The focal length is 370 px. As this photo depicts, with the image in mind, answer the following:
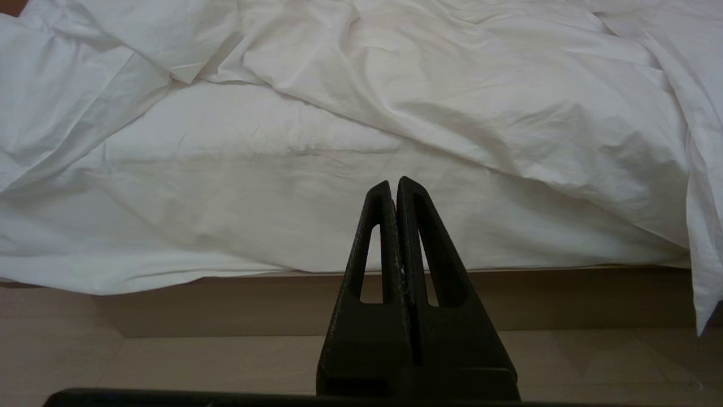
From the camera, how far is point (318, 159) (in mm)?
507

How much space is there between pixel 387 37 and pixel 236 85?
23.3 cm

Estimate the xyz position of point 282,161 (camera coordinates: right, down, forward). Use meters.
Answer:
(-0.110, -0.064, 0.509)

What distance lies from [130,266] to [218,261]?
0.15 metres

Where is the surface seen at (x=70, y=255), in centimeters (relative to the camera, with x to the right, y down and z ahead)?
(-50.1, 8.0, 62.7)

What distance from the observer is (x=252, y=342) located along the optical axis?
0.83 m

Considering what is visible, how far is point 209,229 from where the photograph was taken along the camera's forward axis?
0.56 m

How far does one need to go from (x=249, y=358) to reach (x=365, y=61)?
2.171 feet

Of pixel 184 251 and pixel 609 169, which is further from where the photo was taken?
pixel 184 251

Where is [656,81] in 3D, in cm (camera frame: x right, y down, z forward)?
(36.6, -15.8, 45.6)

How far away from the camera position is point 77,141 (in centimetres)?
49.1

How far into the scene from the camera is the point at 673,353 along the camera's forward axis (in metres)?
0.79

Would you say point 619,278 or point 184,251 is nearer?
point 184,251

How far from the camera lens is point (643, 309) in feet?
2.55

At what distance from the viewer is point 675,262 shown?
573mm

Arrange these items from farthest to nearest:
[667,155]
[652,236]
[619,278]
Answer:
[619,278] → [652,236] → [667,155]

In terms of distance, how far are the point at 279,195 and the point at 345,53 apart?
21.6 centimetres

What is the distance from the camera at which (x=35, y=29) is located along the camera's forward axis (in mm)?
506

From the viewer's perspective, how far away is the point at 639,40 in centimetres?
49.0

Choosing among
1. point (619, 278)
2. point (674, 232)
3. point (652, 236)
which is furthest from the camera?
point (619, 278)

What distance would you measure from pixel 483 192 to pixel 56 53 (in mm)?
615

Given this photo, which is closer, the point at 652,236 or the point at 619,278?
the point at 652,236

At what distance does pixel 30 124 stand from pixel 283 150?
331mm
